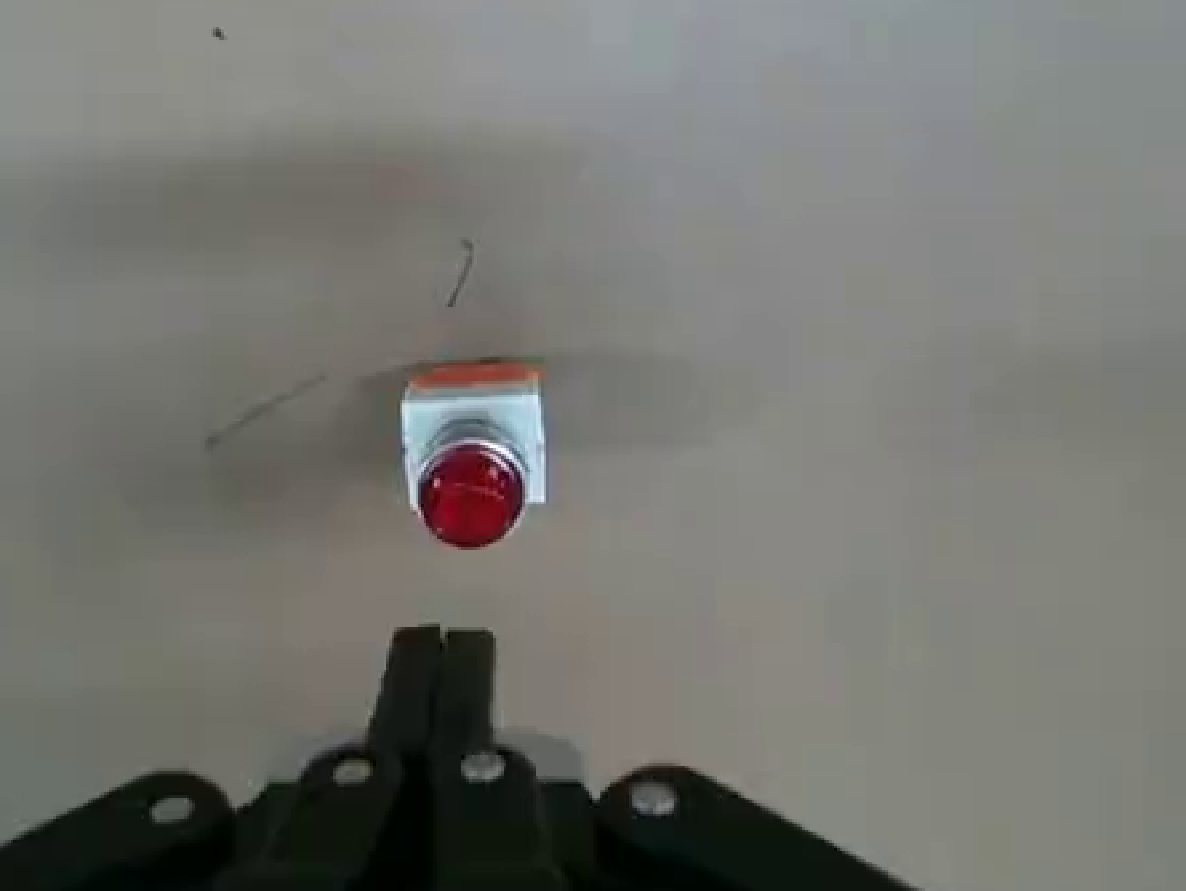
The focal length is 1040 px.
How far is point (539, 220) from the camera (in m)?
0.306
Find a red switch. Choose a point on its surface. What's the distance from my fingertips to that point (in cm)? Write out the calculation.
Where the fingertips would meet: pixel (450, 673), depth ~ 15.6 cm
Red switch: pixel (470, 460), depth ~ 24.4 cm
Forward = object depth - fingertip depth = 24.4 - 15.6 = 8.8 cm
Right of the fingertips ~ 0.0 cm
Down from the fingertips ~ -1.9 cm
Total distance = sqrt(forward**2 + right**2 + down**2) = sqrt(8.8**2 + 0.0**2 + (-1.9)**2) = 9.0 cm
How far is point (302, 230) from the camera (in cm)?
30.6
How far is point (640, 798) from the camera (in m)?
0.101
